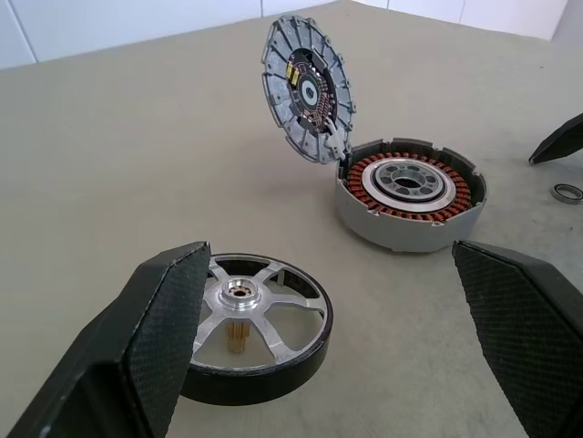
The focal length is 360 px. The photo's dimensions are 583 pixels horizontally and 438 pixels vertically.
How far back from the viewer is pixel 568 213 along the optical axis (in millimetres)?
242

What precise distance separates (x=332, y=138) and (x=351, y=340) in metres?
0.130

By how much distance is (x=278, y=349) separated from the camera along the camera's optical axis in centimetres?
13.4

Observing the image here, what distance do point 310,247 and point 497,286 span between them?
0.140m

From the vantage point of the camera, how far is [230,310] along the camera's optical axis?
0.148 meters

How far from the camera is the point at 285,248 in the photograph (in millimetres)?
215

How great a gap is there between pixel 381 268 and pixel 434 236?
0.036 metres

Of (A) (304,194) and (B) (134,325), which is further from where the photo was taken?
(A) (304,194)

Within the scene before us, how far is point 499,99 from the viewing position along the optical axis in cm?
38.8

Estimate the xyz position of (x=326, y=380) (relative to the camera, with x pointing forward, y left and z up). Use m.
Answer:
(0.154, -0.015, -0.068)

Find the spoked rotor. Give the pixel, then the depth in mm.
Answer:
(256,315), 147 mm

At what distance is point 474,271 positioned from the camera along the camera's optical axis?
0.301 ft

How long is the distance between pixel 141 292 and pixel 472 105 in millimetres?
399

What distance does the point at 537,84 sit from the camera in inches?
16.72

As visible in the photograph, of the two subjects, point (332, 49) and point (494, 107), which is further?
point (494, 107)

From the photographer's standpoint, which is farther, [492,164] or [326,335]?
[492,164]

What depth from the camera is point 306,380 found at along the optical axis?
138 millimetres

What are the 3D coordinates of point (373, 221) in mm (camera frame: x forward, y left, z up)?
(209, -47, 0)
